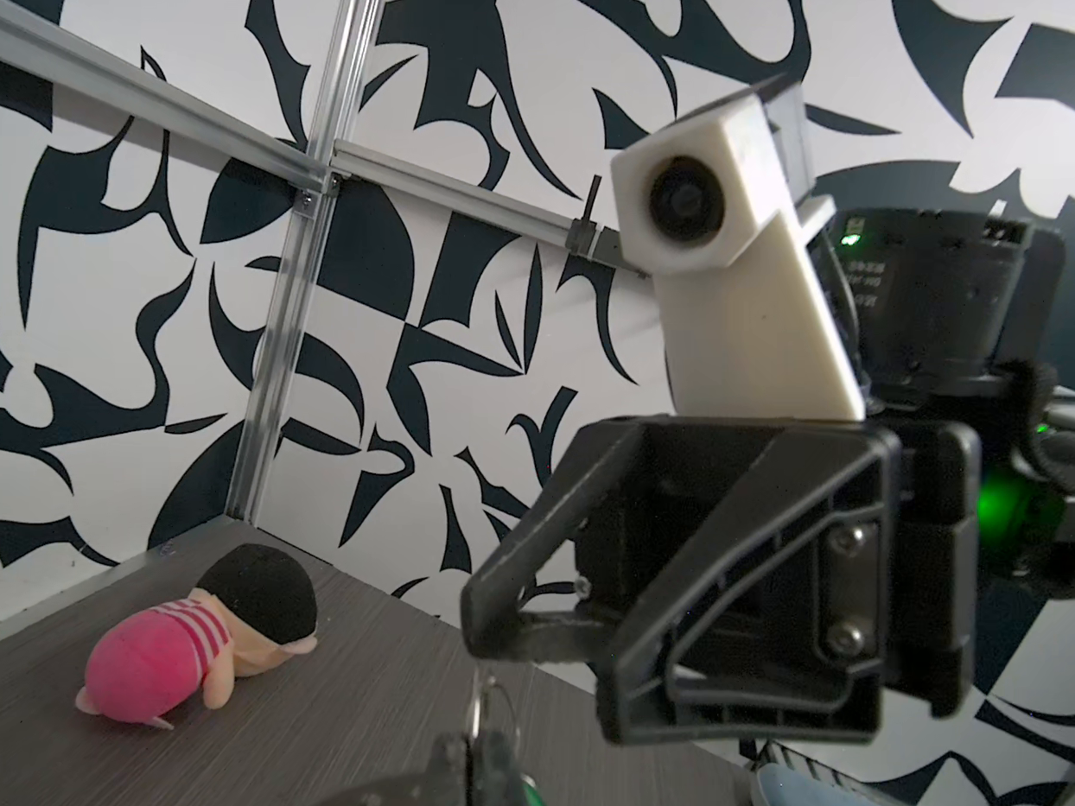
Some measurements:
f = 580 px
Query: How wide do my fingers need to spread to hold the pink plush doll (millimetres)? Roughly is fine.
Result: It measures about 85 millimetres.
